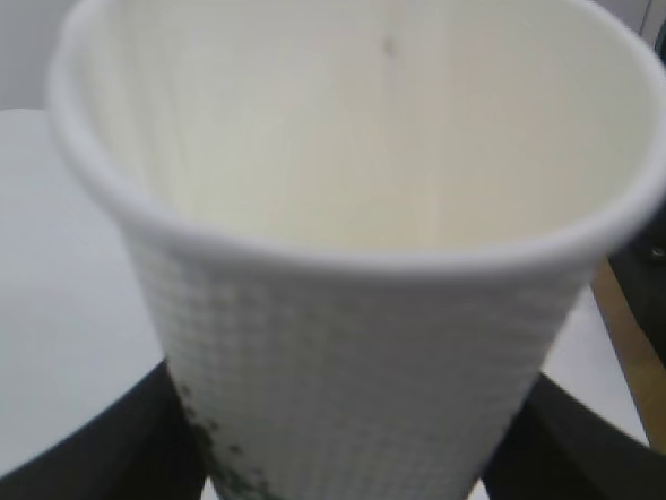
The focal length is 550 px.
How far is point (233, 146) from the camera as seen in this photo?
11.4 cm

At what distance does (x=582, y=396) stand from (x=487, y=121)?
0.261 metres

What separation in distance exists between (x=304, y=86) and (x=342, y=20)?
0.015 meters

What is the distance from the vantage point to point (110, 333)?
0.343 metres

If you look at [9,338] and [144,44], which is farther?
[9,338]

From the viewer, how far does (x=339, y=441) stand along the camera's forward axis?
0.070 metres

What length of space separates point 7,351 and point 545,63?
0.340 meters

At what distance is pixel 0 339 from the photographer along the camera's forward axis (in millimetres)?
337

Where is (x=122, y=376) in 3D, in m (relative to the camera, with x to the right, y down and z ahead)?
(-0.118, 0.070, 0.316)

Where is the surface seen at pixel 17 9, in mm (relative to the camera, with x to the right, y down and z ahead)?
(-298, -227, 523)

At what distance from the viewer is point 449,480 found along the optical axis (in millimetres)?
85

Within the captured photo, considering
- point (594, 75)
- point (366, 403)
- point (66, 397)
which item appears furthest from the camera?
point (66, 397)

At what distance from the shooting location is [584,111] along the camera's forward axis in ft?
0.289

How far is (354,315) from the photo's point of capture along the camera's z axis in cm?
5.5

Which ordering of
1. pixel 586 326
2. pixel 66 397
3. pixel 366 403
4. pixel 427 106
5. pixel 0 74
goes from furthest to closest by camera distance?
1. pixel 0 74
2. pixel 586 326
3. pixel 66 397
4. pixel 427 106
5. pixel 366 403

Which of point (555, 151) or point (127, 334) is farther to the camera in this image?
point (127, 334)

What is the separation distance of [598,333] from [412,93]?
299mm

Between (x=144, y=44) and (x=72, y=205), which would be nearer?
(x=144, y=44)

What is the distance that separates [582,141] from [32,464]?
0.093m

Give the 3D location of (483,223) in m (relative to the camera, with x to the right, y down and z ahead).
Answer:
(0.031, -0.005, 0.115)

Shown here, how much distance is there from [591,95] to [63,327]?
339 mm

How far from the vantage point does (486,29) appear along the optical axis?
9.9cm

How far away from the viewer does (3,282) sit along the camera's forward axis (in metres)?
0.377
